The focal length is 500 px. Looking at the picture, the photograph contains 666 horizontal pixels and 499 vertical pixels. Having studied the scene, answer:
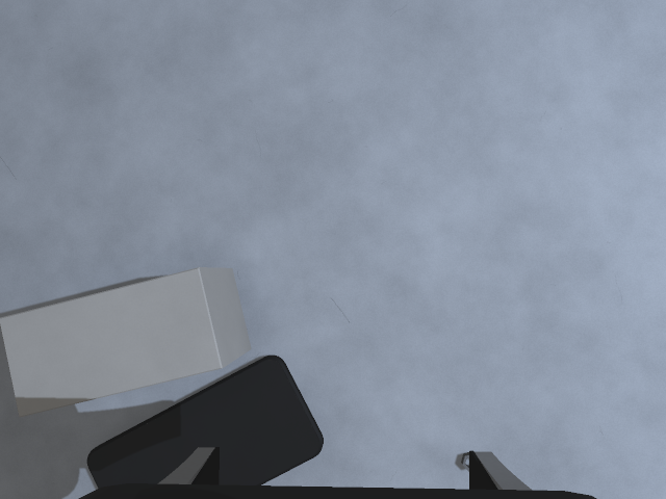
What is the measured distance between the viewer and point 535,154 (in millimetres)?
313

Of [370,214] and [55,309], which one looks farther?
[370,214]

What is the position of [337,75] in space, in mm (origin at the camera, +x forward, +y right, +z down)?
(324, 3, -113)

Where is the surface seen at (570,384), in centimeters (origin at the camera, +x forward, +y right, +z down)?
(30.5, 14.6, 8.3)

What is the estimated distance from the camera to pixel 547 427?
0.305m

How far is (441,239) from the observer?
0.314m

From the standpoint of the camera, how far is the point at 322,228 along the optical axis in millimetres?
320

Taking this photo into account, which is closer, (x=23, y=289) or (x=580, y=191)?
(x=580, y=191)

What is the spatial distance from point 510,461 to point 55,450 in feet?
0.955

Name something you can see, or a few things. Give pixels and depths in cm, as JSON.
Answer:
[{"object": "block", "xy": [124, 339], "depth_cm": 25.9}, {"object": "phone", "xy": [227, 418], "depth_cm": 31.1}]

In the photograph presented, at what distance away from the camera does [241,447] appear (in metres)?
0.309

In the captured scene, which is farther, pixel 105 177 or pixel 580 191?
pixel 105 177

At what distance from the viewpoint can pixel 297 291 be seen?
31.9 cm

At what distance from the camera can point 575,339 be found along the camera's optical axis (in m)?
0.306

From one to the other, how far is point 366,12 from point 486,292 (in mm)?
196

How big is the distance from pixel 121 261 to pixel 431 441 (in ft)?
0.756

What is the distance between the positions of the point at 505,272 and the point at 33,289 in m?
0.308

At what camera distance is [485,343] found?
1.016 feet
